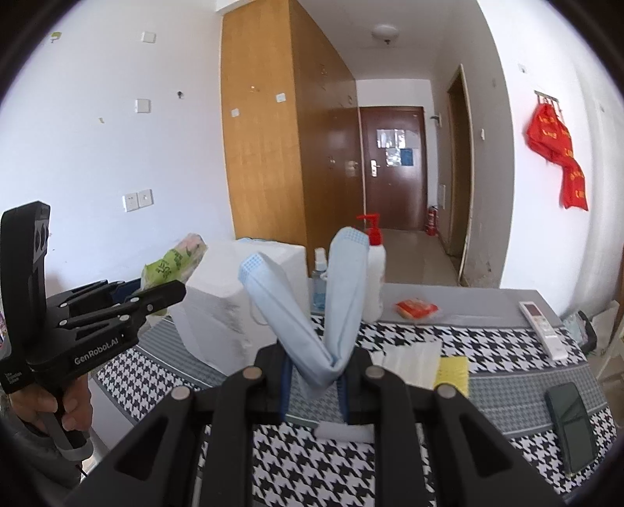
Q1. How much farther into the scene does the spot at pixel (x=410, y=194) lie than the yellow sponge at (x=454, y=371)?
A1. 321.0 centimetres.

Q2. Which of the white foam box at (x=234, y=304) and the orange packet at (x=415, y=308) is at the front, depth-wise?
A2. The white foam box.

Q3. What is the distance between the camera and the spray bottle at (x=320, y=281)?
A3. 47.1 centimetres.

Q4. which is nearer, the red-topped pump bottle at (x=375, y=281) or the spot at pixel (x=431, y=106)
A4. The red-topped pump bottle at (x=375, y=281).

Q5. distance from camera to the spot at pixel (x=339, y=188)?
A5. 226.3 centimetres.

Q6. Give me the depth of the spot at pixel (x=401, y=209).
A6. 359.1 centimetres.

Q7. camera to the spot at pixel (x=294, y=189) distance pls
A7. 145.9 centimetres.

